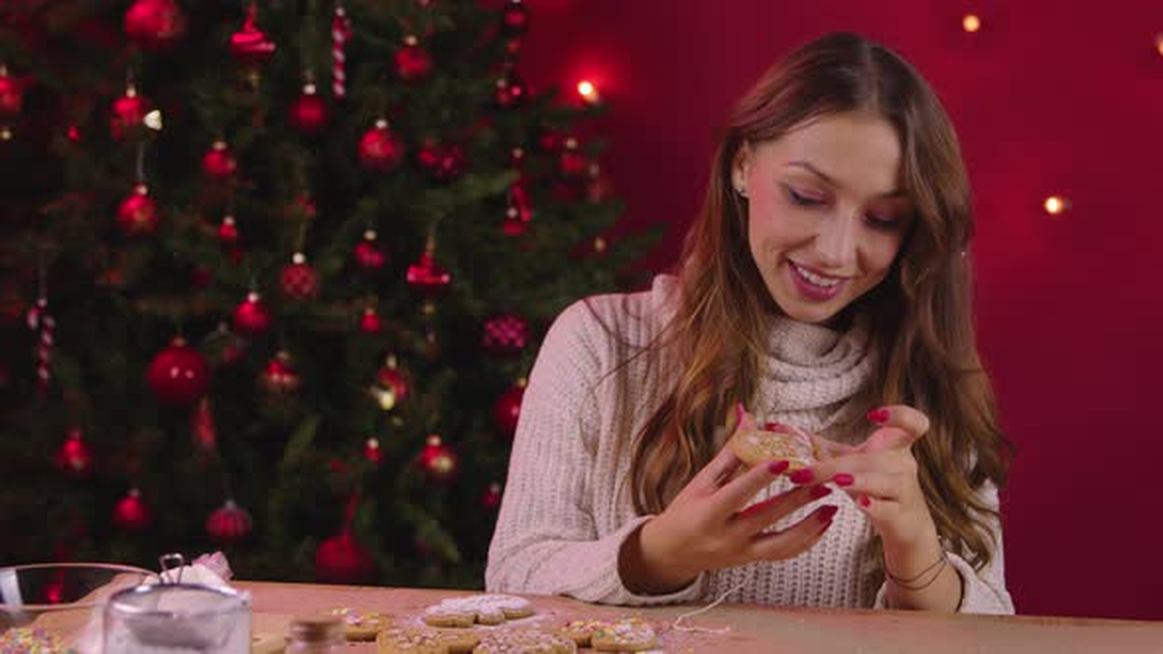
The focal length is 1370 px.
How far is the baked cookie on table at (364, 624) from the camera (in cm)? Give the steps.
Opposite edges: (328, 614), (392, 619)
Real span: about 5.8 cm
Span in the image = sqrt((392 - 328)^2 + (619 - 614)^2) = 64 px
Depth = focal length * real span / span in the image = 1370 * 5.8 / 64 = 124.2 cm
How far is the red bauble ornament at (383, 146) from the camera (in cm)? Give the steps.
Opposite edges: (381, 118), (381, 169)
Real span: about 9.2 cm
Span in the image = 169 - 118 = 51 px
Depth = focal length * real span / span in the image = 1370 * 9.2 / 51 = 247.1 cm
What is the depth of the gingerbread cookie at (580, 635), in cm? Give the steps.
Opposite edges: (560, 630), (603, 630)
Real span: about 3.9 cm
Span in the image = 603 - 560 = 43 px
Depth = focal length * real span / span in the image = 1370 * 3.9 / 43 = 124.3 cm
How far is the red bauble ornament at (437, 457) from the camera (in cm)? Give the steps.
Opposite edges: (425, 441), (455, 471)
Real span: about 8.2 cm
Span in the image = sqrt((455 - 425)^2 + (471 - 441)^2) = 42 px
Depth = focal length * real span / span in the image = 1370 * 8.2 / 42 = 267.5 cm
